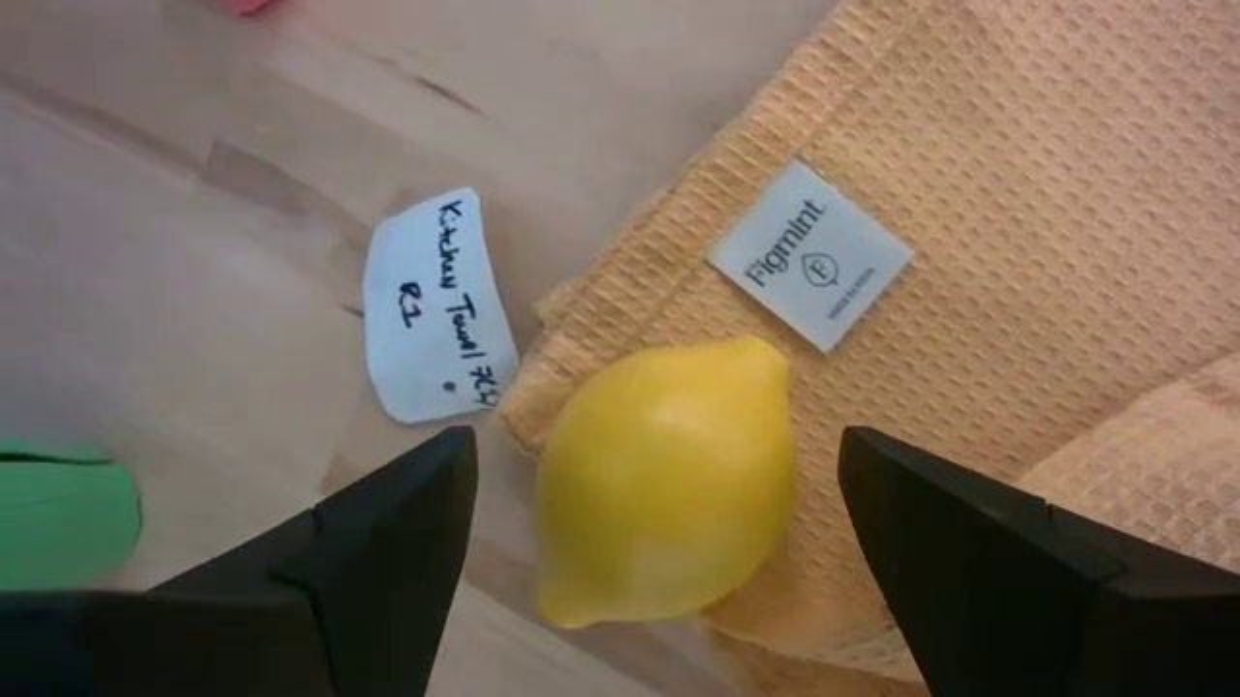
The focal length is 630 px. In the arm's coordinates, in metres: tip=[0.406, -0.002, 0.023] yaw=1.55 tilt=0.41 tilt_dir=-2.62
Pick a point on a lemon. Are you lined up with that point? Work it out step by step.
Lemon: pixel (669, 454)
Where the gripper would land: (676, 451)
Offset right in the image ≈ 0.000 m
Offset up in the image ≈ 0.001 m
Image right, in the arm's axes = (cos(yaw), sin(yaw)) = (cos(1.55), sin(1.55)) = (0.021, 1.000)
Image up, in the arm's axes = (-sin(yaw), cos(yaw)) = (-1.000, 0.021)
Move = offset right × image right + offset up × image up = 0.000 × (0.021, 1.000) + 0.001 × (-1.000, 0.021) = (-0.001, 0.000) m
Target = tip + move = (0.406, -0.002) + (-0.001, 0.000) = (0.405, -0.002) m
Distance to move = √((-0.001)² + 0.000²) = 0.001 m
Lined up (within 0.02 m)? 0.001 < 0.02, so yes
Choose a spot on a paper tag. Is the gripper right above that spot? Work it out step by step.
Paper tag: pixel (806, 252)
Where the gripper would land: (676, 451)
Offset right in the image ≈ 0.022 m
Offset up in the image ≈ 0.036 m
Image right, in the arm's axes = (cos(yaw), sin(yaw)) = (cos(1.55), sin(1.55)) = (0.021, 1.000)
Image up, in the arm's axes = (-sin(yaw), cos(yaw)) = (-1.000, 0.021)
Move = offset right × image right + offset up × image up = 0.022 × (0.021, 1.000) + 0.036 × (-1.000, 0.021) = (-0.036, 0.023) m
Target = tip + move = (0.406, -0.002) + (-0.036, 0.023) = (0.370, 0.021) m
Distance to move = √((-0.036)² + 0.023²) = 0.043 m
Lined up (within 0.02 m)? 0.043 ≥ 0.02, so no
